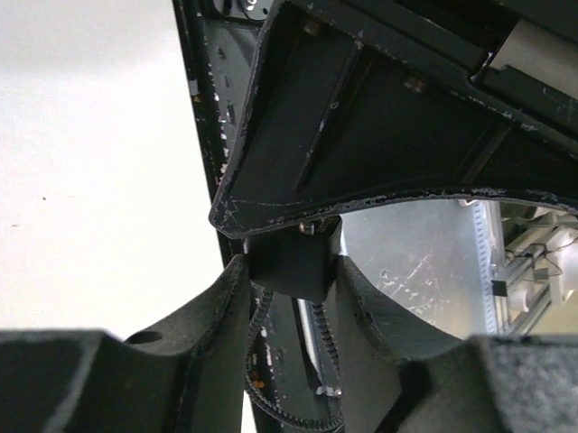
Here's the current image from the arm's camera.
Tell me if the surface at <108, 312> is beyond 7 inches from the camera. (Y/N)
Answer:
Y.
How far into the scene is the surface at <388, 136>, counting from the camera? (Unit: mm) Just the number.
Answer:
98
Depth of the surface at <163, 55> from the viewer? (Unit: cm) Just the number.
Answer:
30.4
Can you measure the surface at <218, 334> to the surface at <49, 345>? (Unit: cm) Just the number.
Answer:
4.6
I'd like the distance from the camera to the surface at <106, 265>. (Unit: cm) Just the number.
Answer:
27.2
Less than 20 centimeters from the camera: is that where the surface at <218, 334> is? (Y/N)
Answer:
Y.
